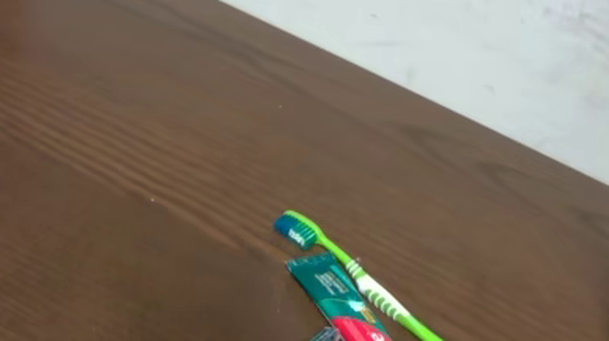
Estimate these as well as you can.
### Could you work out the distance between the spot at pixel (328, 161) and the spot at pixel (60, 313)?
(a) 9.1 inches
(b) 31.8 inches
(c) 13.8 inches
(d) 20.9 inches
a

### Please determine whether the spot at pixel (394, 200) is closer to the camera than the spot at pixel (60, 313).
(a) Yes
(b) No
b

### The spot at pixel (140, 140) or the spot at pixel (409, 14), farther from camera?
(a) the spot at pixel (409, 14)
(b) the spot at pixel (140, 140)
a

